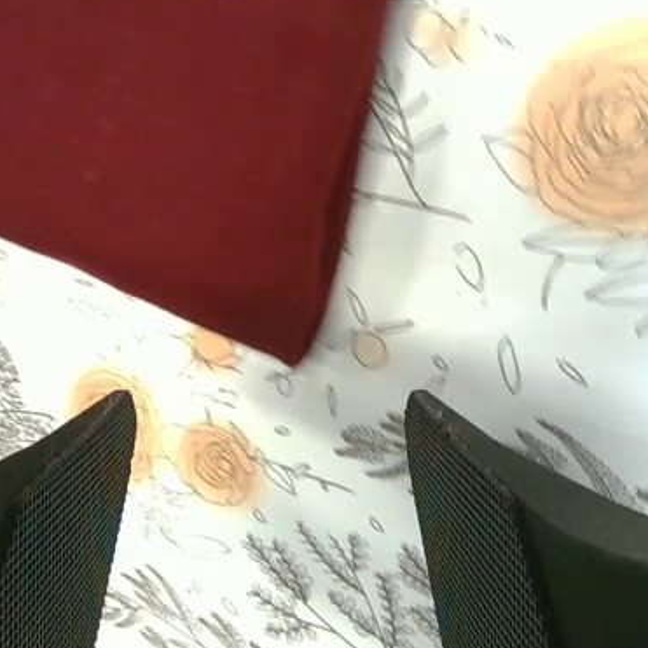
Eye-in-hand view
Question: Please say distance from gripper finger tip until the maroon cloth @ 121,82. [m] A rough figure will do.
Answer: Estimated at 0.10 m.

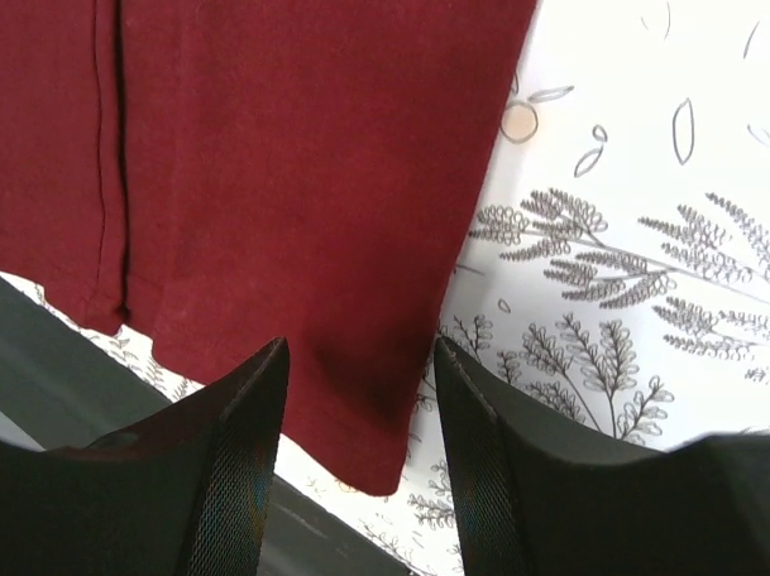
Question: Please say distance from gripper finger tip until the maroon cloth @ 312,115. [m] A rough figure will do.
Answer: Estimated at 0.07 m.

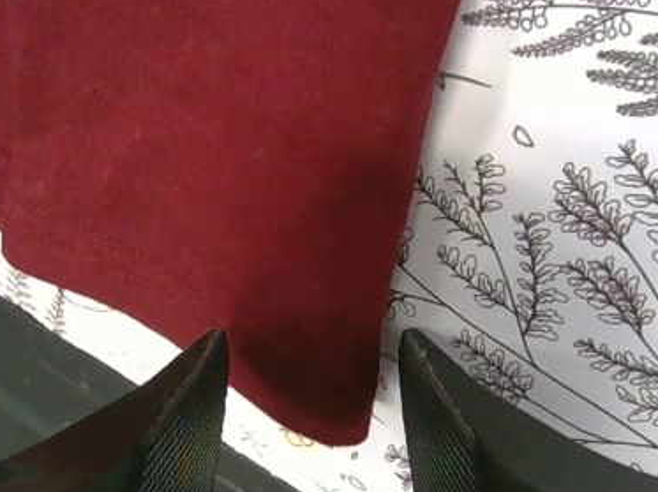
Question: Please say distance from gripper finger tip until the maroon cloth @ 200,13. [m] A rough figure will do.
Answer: Estimated at 0.07 m.

